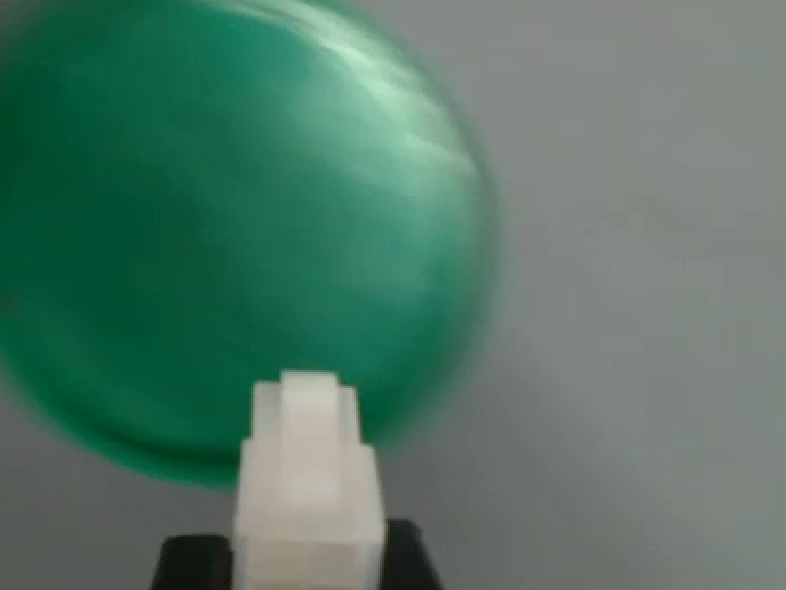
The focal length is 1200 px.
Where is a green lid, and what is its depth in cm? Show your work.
Location: (212, 191)
Edges: (11, 18), (407, 414)
Apparent span = sqrt((407 - 11)^2 + (414 - 18)^2) = 560 px
Physical span ≈ 9.2 cm
Distance = focal length * physical span / apparent span = 1200 * 9.2 / 560 = 19.7 cm
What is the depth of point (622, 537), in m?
0.217
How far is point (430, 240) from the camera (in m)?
0.196
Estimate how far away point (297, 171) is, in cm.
19.3
